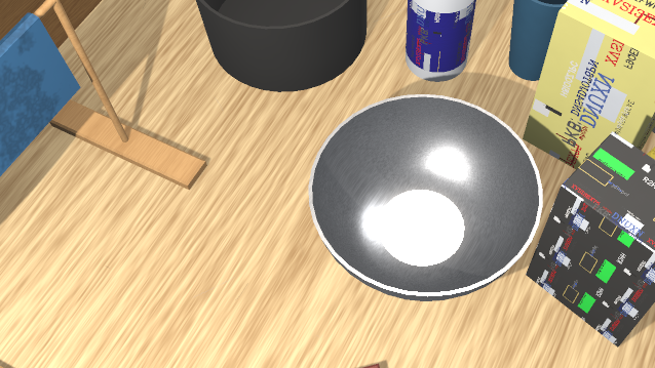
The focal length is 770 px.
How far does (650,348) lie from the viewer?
0.616 meters

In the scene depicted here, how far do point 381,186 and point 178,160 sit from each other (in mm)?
190

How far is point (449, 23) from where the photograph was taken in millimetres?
694

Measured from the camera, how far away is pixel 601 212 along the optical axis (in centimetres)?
51.1

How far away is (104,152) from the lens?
74.6cm

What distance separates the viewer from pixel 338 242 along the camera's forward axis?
64.5cm

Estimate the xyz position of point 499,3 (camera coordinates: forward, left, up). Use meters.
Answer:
(0.816, -0.184, 0.194)

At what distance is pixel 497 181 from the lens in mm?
671

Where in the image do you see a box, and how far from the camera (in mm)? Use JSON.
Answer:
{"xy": [620, 236], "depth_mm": 511}

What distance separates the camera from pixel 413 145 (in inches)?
27.50

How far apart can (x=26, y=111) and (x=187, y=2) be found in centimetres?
29.8

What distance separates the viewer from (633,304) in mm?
556

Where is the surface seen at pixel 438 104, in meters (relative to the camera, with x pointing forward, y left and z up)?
(0.672, -0.098, 0.070)

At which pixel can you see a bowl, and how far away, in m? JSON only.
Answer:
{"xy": [425, 197], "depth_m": 0.696}
